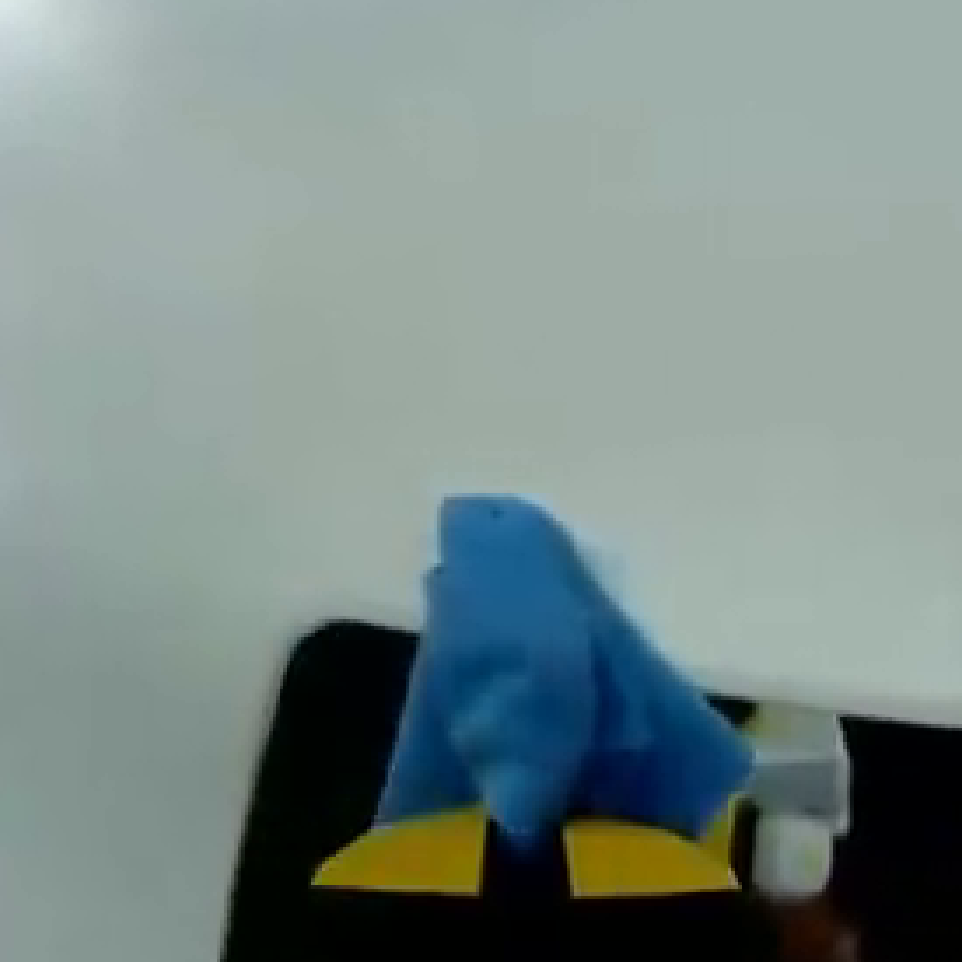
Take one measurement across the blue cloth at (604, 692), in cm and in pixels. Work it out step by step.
True size ≈ 4.7 cm
Edge pixels: (421, 654), (719, 716)
Apparent size = √((719 − 421)² + (716 − 654)²) = 304 px
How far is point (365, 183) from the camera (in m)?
0.197
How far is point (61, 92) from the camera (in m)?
0.299
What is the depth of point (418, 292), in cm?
17.9
